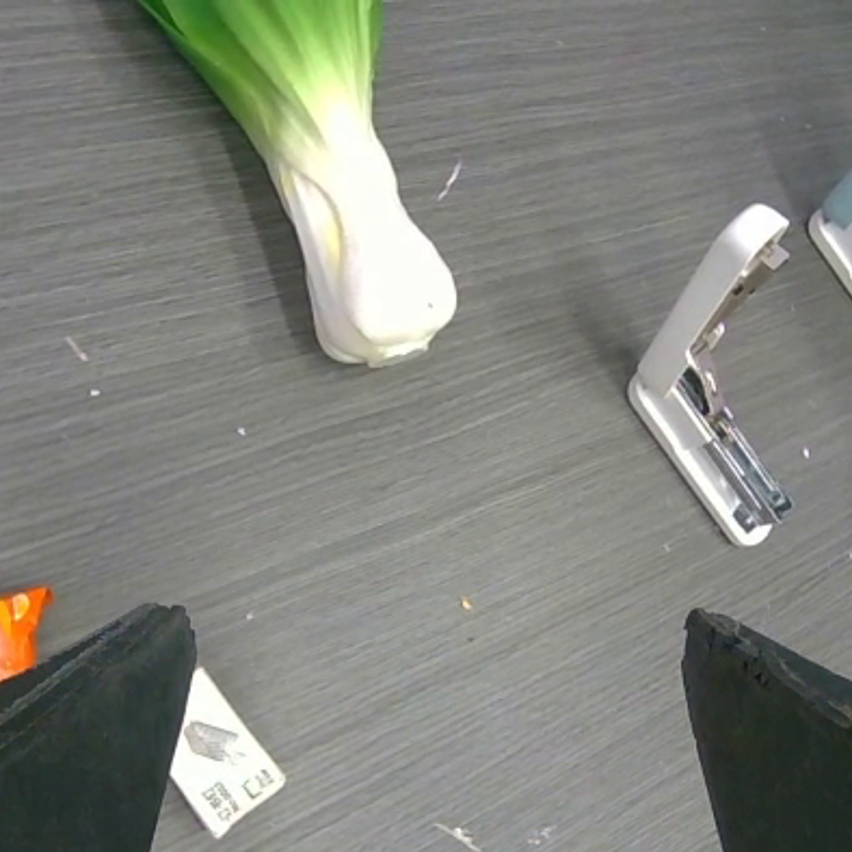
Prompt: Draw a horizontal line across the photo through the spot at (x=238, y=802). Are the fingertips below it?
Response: No.

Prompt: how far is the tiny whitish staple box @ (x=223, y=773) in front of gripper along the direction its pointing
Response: Approximately 4.3cm.

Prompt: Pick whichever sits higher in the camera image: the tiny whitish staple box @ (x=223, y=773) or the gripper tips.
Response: The gripper tips are higher in the camera image.

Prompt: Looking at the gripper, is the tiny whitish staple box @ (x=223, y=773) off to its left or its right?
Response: Easy: left.

